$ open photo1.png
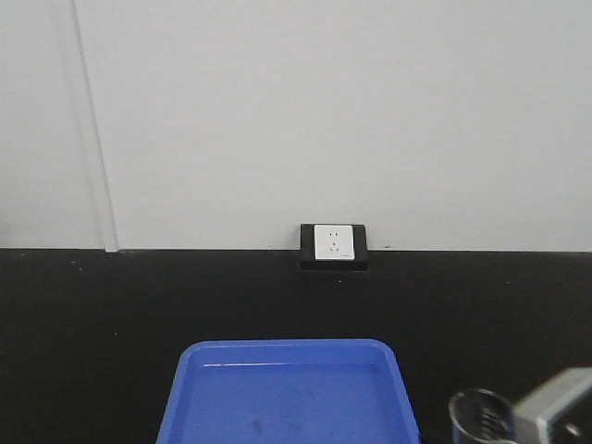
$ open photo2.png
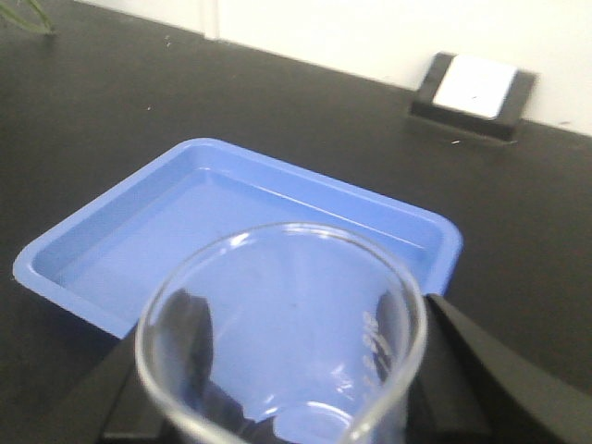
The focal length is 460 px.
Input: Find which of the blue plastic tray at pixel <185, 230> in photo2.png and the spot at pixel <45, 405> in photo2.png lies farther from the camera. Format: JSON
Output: {"result": "blue plastic tray at pixel <185, 230> in photo2.png"}
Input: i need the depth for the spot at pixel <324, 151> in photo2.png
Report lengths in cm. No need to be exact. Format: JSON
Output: {"result_cm": 58}
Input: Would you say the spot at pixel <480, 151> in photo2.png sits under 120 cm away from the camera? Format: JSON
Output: {"result": true}
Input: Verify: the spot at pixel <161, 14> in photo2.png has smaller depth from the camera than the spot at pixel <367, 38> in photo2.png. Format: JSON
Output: {"result": false}
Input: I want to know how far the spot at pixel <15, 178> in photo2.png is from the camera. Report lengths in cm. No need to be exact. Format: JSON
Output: {"result_cm": 51}
